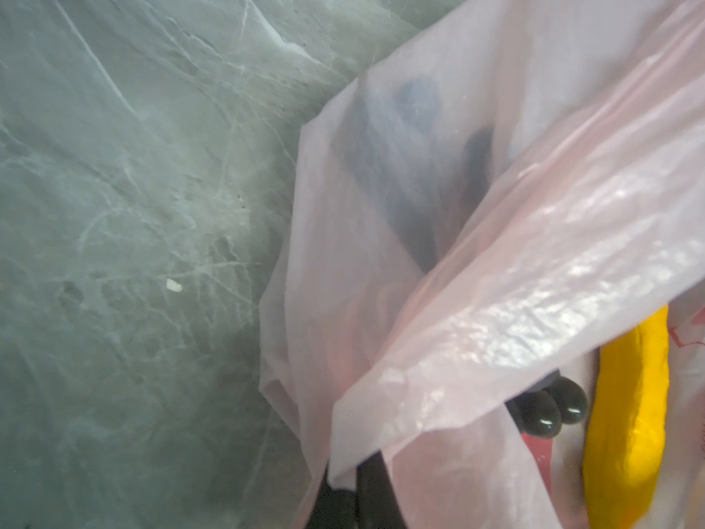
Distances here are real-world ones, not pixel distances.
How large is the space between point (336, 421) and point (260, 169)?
10.3 cm

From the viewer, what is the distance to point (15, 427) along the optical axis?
9.3 centimetres

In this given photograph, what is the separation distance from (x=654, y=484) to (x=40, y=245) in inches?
10.85

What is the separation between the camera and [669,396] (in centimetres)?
15.5

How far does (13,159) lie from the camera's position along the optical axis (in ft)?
0.350

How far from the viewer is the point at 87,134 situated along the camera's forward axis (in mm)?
115

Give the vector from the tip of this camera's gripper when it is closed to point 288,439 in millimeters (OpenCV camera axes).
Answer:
(-27, 13, 23)

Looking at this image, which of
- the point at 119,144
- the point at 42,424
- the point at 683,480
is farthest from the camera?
the point at 683,480

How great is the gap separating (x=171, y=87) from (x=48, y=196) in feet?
0.199

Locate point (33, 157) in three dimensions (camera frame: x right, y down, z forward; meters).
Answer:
(-0.114, -0.036, 0.109)

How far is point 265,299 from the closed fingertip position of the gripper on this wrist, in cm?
6.2

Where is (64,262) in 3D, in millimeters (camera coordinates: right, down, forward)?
(-100, -1, 106)

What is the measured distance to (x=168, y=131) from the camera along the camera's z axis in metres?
0.125

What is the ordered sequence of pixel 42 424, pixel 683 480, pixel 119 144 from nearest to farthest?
pixel 42 424 < pixel 119 144 < pixel 683 480

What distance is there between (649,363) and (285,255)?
0.620 ft

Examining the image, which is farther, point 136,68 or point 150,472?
point 136,68

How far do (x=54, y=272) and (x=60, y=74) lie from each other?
0.072m

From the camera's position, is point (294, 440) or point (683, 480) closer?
point (294, 440)

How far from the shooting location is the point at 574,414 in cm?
13.5

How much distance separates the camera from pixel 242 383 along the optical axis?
0.116 meters

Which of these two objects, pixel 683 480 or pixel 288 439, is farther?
pixel 683 480

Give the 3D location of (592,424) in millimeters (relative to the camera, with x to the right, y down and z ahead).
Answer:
(130, 80, 155)

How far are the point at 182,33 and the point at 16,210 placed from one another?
9.4 centimetres

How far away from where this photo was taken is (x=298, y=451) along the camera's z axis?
0.118 m

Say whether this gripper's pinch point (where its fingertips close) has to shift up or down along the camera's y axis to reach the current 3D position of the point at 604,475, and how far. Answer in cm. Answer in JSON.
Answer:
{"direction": "down", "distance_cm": 4.7}

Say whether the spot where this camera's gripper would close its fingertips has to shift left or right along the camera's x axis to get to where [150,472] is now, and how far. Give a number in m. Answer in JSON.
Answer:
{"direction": "left", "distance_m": 0.070}

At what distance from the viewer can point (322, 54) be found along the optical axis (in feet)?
0.516
